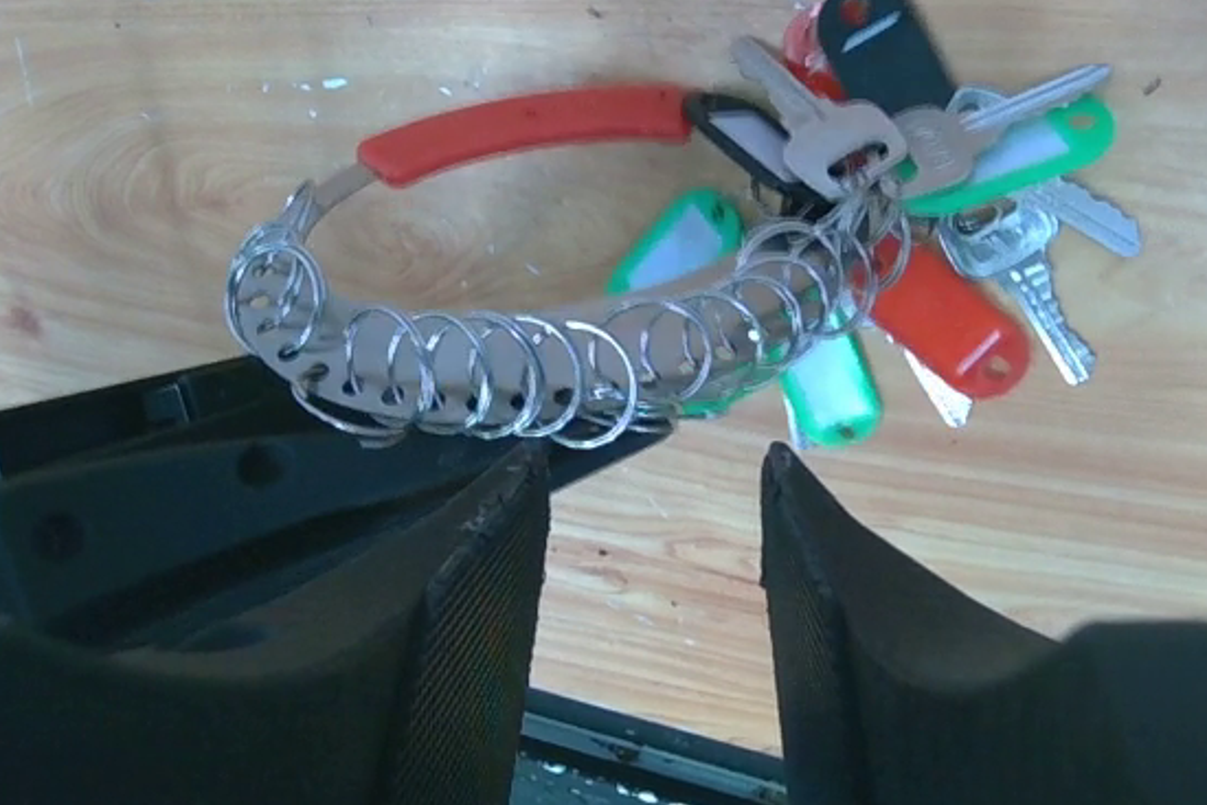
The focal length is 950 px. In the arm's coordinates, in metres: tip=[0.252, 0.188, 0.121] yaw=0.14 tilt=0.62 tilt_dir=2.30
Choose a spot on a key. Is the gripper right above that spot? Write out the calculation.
Key: pixel (999, 251)
Going straight down, the gripper lands at: (738, 371)
Gap right in the image ≈ 0.042 m
Gap up in the image ≈ 0.012 m
Image right, in the arm's axes = (cos(yaw), sin(yaw)) = (cos(0.14), sin(0.14)) = (0.990, 0.140)
Image up, in the arm's axes = (-sin(yaw), cos(yaw)) = (-0.140, 0.990)
Move = gap right × image right + gap up × image up = 0.042 × (0.990, 0.140) + 0.012 × (-0.140, 0.990) = (0.040, 0.018) m
New position = tip + move = (0.252, 0.188) + (0.040, 0.018) = (0.292, 0.206) m
Distance to move = √(0.040² + 0.018²) = 0.044 m
Lined up (within 0.02 m)? 0.044 ≥ 0.02, so no
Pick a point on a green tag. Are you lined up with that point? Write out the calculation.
Green tag: pixel (1045, 148)
Going straight down, the gripper lands at: (738, 371)
Gap right in the image ≈ 0.050 m
Gap up in the image ≈ 0.038 m
Image right, in the arm's axes = (cos(yaw), sin(yaw)) = (cos(0.14), sin(0.14)) = (0.990, 0.140)
Image up, in the arm's axes = (-sin(yaw), cos(yaw)) = (-0.140, 0.990)
Move = gap right × image right + gap up × image up = 0.050 × (0.990, 0.140) + 0.038 × (-0.140, 0.990) = (0.044, 0.045) m
New position = tip + move = (0.252, 0.188) + (0.044, 0.045) = (0.296, 0.233) m
Distance to move = √(0.044² + 0.045²) = 0.063 m
Lined up (within 0.02 m)? 0.063 ≥ 0.02, so no
